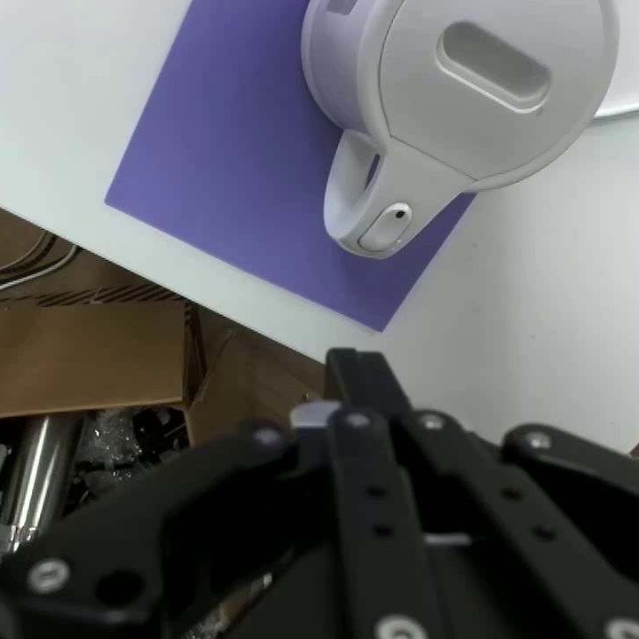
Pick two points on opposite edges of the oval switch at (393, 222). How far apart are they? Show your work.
Actual size ≈ 3.2 cm
Endpoints: (369, 251), (408, 206)
Apparent size = √((408 − 369)² + (251 − 206)²) = 60 px
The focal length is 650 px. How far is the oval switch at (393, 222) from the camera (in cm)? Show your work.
Distance from the camera = focal length × actual size / apparent size = 650 × 3.2 / 60 = 34.7 cm
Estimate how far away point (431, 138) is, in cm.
31.7
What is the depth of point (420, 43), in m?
0.296
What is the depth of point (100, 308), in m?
1.081
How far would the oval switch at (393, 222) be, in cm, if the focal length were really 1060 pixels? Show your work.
Distance from the camera = focal length × actual size / apparent size = 1060 × 3.2 / 60 = 56.5 cm
